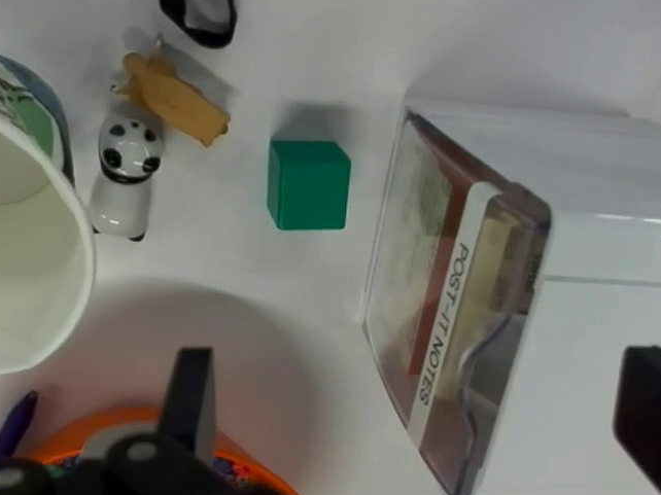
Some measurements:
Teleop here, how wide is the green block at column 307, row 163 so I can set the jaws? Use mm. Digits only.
33

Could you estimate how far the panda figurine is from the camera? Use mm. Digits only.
300

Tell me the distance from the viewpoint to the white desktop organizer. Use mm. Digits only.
214

